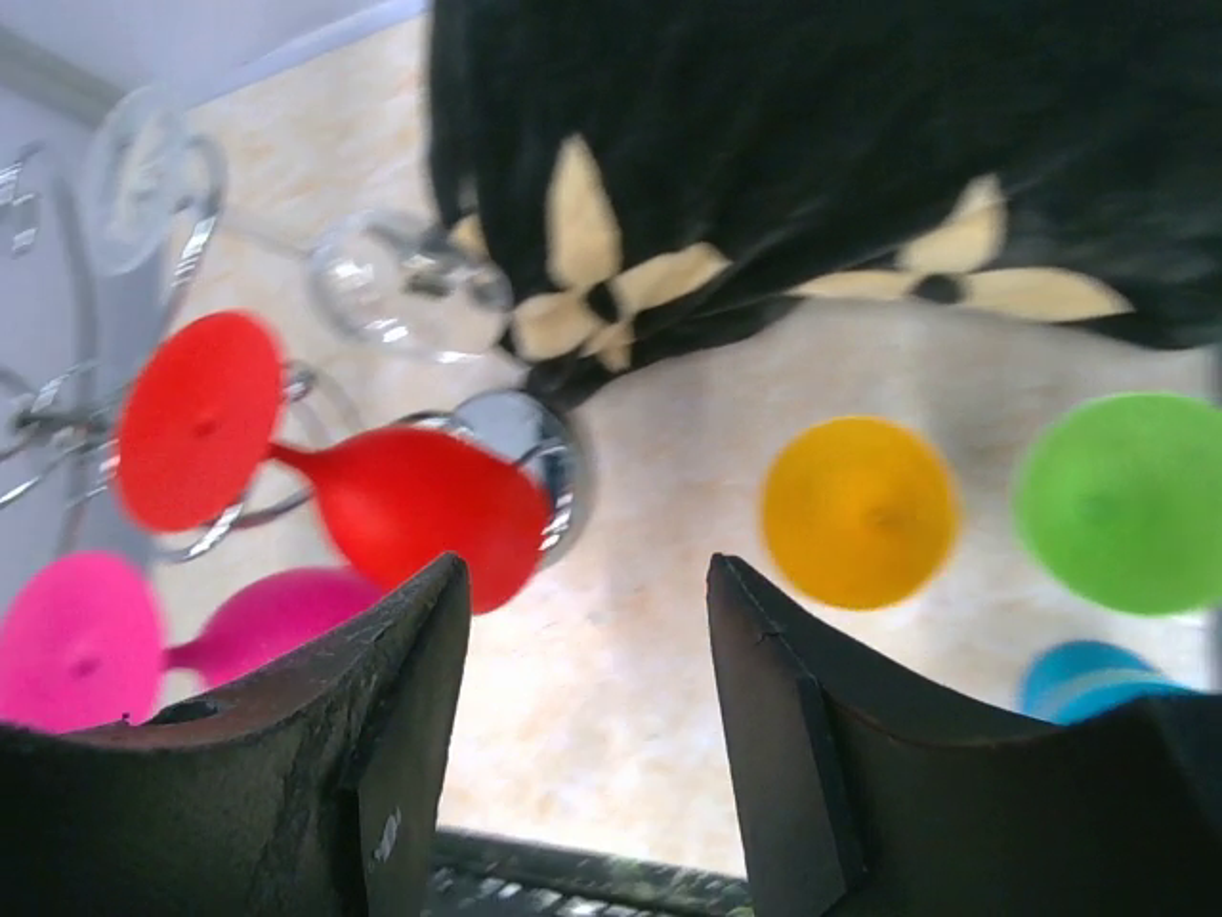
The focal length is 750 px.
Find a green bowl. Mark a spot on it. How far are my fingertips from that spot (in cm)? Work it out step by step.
Where the fingertips would meet: at (592, 566), depth ≈ 14.9 cm
Green bowl: at (1117, 488), depth ≈ 27.7 cm
Forward = object depth - fingertip depth = 27.7 - 14.9 = 12.8 cm
Right of the fingertips ≈ 19.4 cm
Down from the fingertips ≈ -1.1 cm
Distance = √(forward² + right² + down²) = √(12.8² + 19.4² + (-1.1)²) = 23.3 cm
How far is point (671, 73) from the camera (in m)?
0.35
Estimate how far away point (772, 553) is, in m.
0.33
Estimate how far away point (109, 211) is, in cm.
27.4
